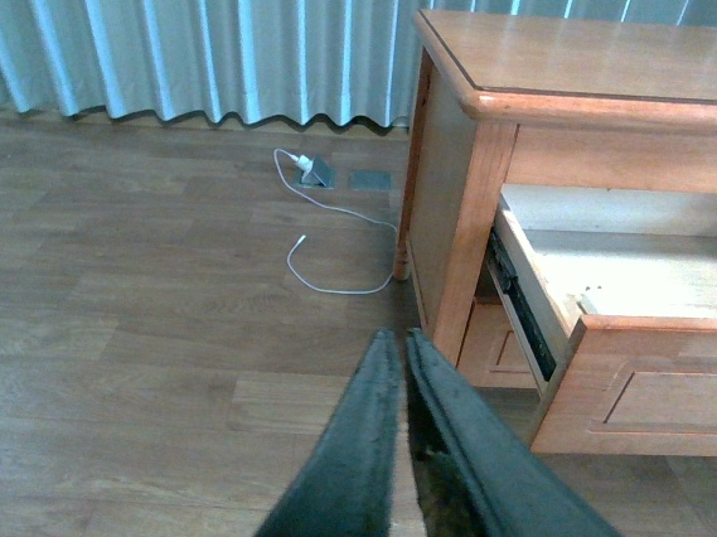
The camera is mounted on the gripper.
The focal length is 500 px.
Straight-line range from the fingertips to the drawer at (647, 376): 12.9 in.
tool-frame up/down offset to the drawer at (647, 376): Down by 7.3 in.
